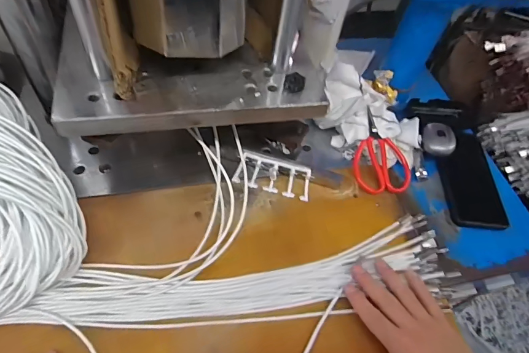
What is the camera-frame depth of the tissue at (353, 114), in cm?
52.5
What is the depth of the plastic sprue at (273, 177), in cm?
47.4
